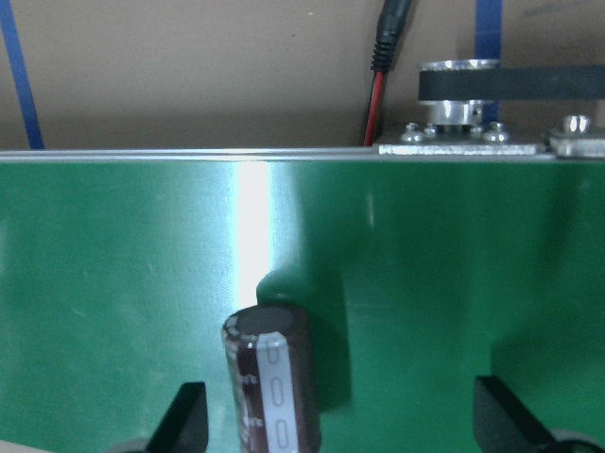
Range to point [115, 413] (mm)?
Around 206 millimetres.
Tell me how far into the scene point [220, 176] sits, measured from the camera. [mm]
Around 154 millimetres.
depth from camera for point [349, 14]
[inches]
Around 7.5 inches.
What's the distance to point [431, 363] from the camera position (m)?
Around 0.156 metres.
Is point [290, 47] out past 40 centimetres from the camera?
No.
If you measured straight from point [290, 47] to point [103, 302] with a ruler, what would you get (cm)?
Around 14.1 centimetres.
